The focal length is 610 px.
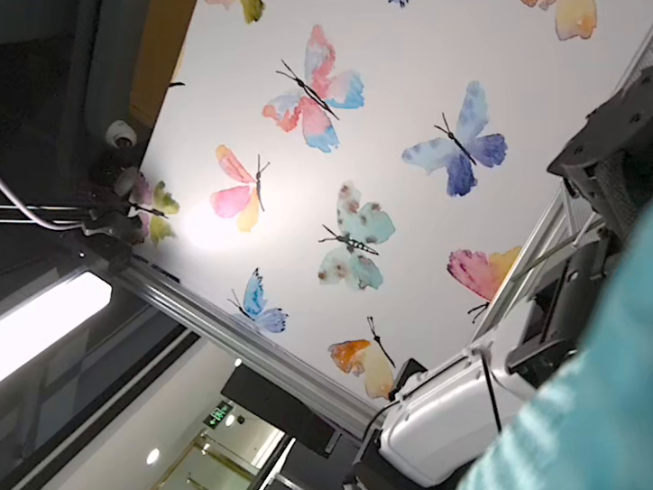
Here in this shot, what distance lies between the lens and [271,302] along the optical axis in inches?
37.49

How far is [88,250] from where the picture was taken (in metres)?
0.91

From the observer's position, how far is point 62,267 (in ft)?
3.02

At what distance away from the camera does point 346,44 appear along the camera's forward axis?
0.77 m

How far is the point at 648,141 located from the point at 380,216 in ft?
2.14

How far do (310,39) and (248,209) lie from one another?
0.830ft

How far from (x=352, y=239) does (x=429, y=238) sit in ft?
0.37

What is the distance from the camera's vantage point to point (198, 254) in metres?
0.97

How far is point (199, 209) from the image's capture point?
3.107 feet

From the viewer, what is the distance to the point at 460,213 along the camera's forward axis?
77.8cm

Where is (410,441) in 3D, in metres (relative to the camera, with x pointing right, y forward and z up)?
(0.058, 0.397, -0.117)

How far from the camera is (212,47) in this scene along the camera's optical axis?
2.797ft

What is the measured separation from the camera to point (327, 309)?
0.92 metres

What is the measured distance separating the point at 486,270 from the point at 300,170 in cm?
28.7

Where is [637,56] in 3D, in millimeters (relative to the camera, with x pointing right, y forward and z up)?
(312, 549, 176)

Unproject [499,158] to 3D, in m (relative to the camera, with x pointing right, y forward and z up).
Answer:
(0.220, 0.728, 0.102)

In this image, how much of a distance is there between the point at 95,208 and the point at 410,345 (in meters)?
0.48

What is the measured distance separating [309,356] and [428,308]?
21.2 centimetres
